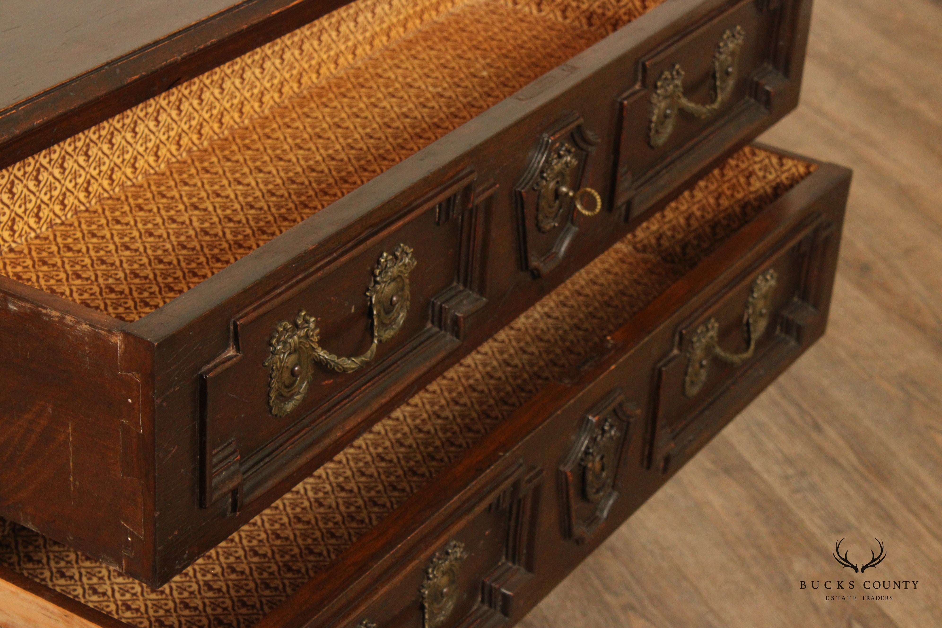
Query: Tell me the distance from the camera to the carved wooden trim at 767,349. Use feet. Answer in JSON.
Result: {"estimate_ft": 6.9}
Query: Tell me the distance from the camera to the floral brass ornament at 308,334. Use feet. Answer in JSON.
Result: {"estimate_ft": 4.8}
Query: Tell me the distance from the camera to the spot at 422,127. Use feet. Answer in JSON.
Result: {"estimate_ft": 6.2}
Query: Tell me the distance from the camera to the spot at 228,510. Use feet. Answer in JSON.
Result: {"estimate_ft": 4.8}
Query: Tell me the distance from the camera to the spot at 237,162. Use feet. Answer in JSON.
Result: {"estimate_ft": 6.0}
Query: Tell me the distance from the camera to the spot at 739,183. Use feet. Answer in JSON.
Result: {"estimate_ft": 7.0}
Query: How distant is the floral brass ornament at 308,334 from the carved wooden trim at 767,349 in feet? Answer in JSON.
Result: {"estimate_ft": 2.5}
